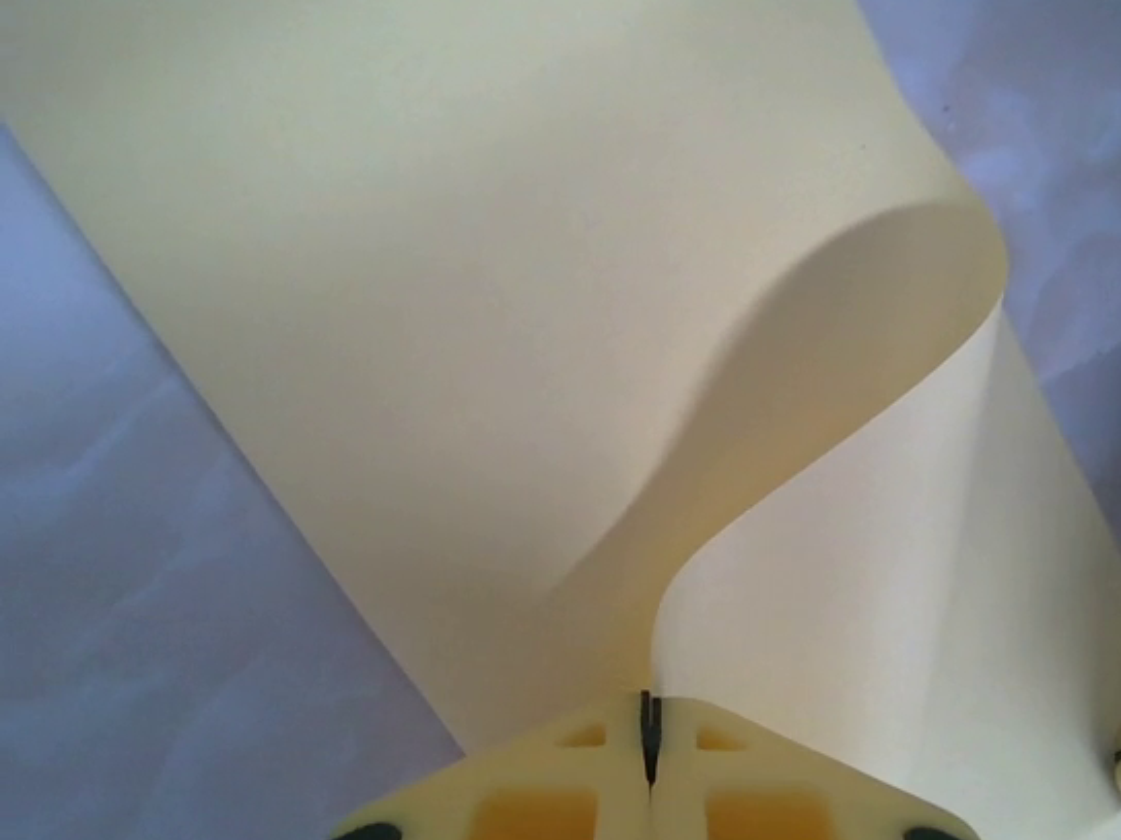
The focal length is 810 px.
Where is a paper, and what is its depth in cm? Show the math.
Location: (573, 272)
Endpoints: (338, 579), (935, 146)
Size in the image = √((935 − 338)² + (579 − 146)²) = 737 px
Physical size ≈ 10.0 cm
Distance = focal length × physical size ÷ size in the image = 810 × 10.0 ÷ 737 = 11.0 cm
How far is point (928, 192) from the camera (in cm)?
11.7
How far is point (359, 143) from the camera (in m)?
0.092
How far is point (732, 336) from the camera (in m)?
0.108
